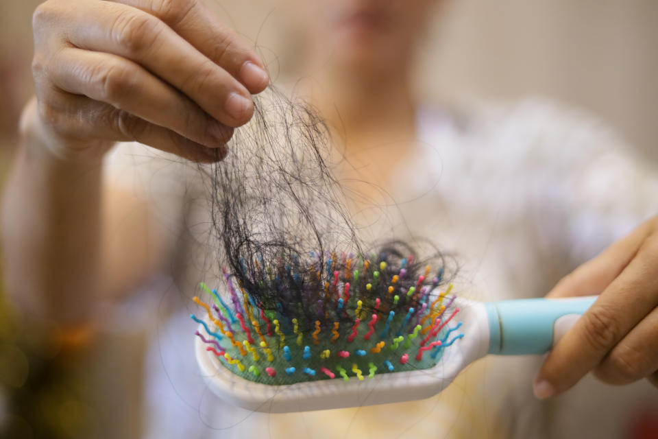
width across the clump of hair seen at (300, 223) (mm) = 61
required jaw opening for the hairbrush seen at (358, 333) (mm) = 59
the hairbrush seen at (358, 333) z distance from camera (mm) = 199
